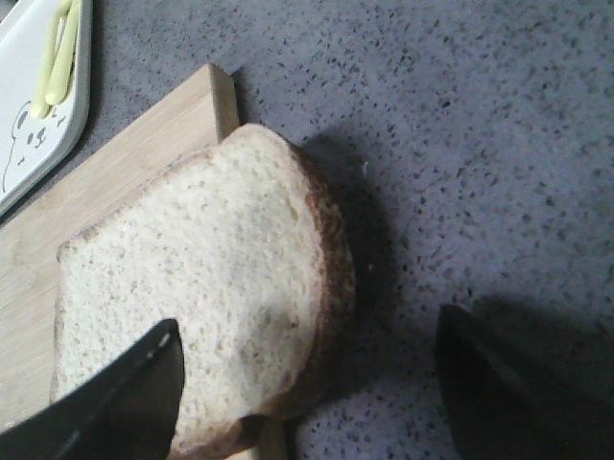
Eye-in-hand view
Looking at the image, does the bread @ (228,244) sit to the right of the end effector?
no
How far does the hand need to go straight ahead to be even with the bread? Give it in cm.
4.3 centimetres
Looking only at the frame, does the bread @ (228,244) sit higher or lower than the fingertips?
higher
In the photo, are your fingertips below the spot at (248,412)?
no
